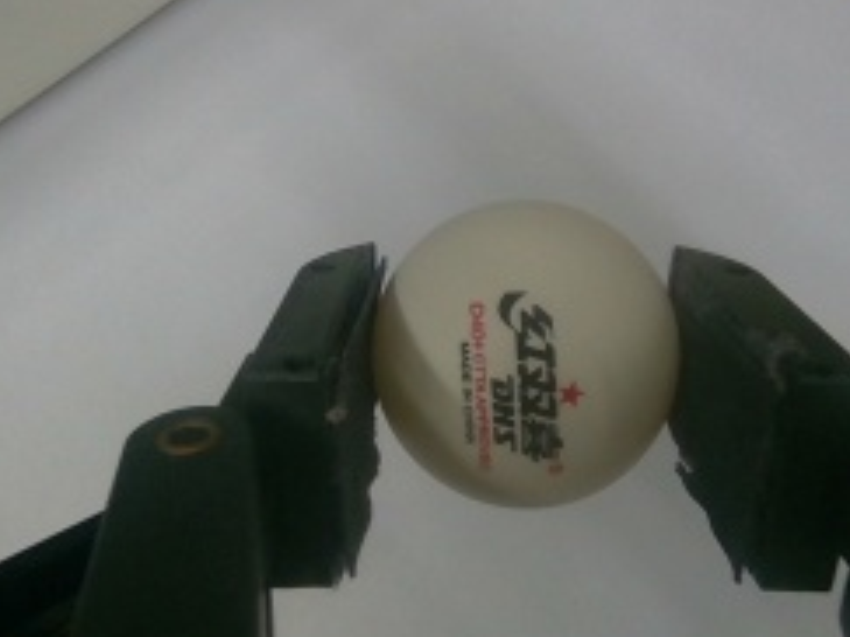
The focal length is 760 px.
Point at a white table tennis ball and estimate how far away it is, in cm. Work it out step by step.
Location: (526, 337)
Edge pixels: (376, 355), (676, 355)
Apparent span = 676 − 376 = 300 px
Actual span ≈ 3.6 cm
Distance from the camera = focal length × actual span ÷ apparent span = 760 × 3.6 ÷ 300 = 9.1 cm
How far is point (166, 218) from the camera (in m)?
0.26
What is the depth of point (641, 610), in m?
0.22
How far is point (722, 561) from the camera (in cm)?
22.7
